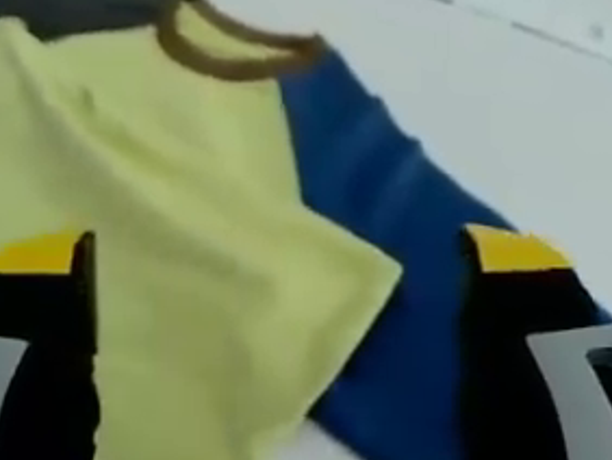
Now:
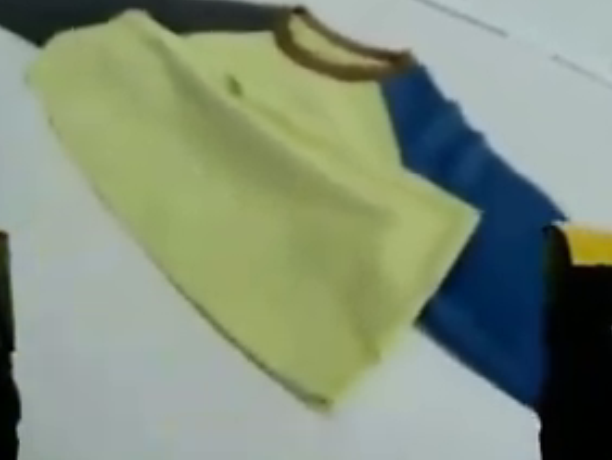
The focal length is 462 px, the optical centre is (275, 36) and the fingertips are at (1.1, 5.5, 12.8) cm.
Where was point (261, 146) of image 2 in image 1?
[101, 179]
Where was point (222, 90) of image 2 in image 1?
[70, 106]
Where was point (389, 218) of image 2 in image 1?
[265, 279]
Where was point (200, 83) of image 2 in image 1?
[46, 101]
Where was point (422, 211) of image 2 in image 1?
[319, 267]
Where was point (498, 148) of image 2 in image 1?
[437, 159]
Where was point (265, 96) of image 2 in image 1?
[122, 111]
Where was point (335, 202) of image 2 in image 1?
[197, 255]
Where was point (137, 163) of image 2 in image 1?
out of view
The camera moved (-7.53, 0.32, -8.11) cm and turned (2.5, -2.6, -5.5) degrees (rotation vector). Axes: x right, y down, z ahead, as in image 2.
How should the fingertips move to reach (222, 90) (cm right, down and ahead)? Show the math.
Same point in image 1: (70, 106)
Lens distortion: too large to triangulate
Depth ≈ 33.9 cm
Right of the camera = (x - centre x) * depth / focal length = (222 - 275) * 33.9 / 462 = -3.9 cm
Down from the camera = (y - centre y) * depth / focal length = (90 - 36) * 33.9 / 462 = 4.0 cm
From the fingertips = (right, down, depth) - fingertips = (-3.9, 4.0, 33.9) - (1.1, 5.5, 12.8) = (-5.0, -1.5, 21.1) cm
Would the fingertips close on that exact spot? no
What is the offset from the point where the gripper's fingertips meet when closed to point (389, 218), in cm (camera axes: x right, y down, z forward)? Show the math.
Same point in image 1: (265, 279)
Lens distortion: too large to triangulate
Depth ≈ 25.2 cm
Right of the camera ≈ 6.7 cm
Down from the camera ≈ 10.7 cm
From the fingertips = (right, down, depth) - fingertips = (6.7, 10.7, 25.2) - (1.1, 5.5, 12.8) = (5.6, 5.2, 12.4) cm
Would the fingertips close on that exact spot? no
